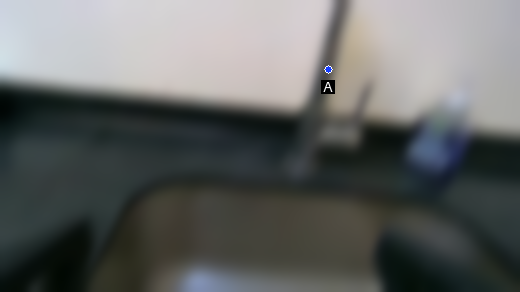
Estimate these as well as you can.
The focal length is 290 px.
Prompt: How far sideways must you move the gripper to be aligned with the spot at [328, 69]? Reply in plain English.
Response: Close to 0.118 meters right.

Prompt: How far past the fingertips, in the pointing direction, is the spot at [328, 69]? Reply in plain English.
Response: 0.303 meters along the approach axis.

